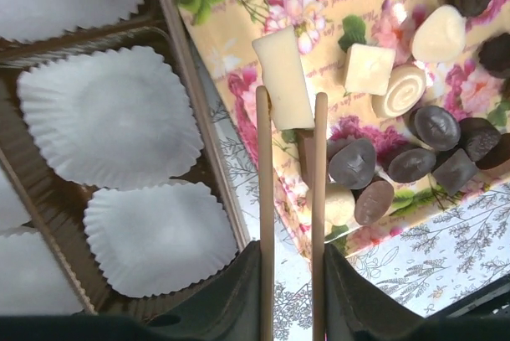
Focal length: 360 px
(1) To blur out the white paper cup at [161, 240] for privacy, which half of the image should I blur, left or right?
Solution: left
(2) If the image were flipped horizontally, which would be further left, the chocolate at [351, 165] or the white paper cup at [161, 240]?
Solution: the chocolate
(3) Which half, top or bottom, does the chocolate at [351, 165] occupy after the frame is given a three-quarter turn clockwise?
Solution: top
